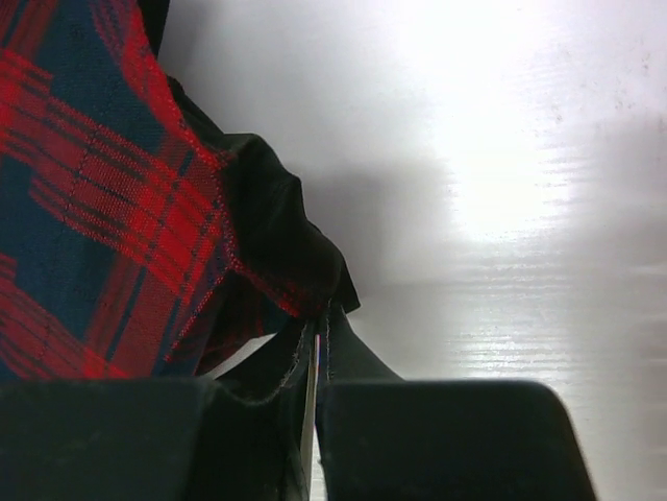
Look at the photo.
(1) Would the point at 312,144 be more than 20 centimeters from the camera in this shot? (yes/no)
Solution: no
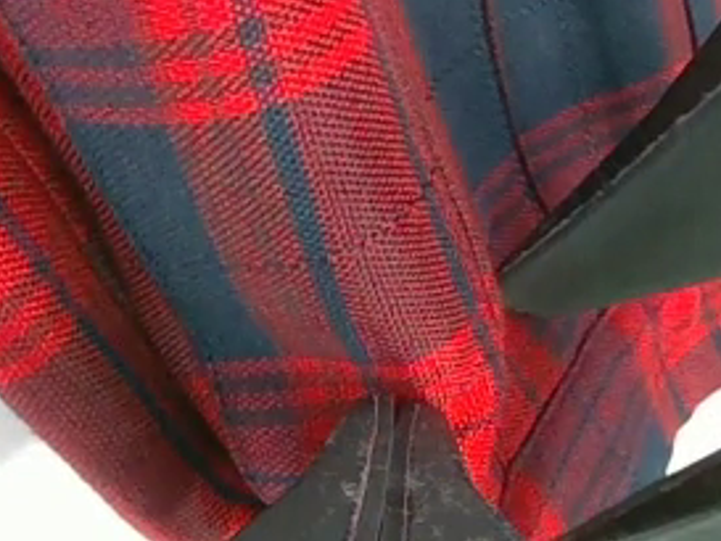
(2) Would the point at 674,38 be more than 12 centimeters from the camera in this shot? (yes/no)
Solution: yes
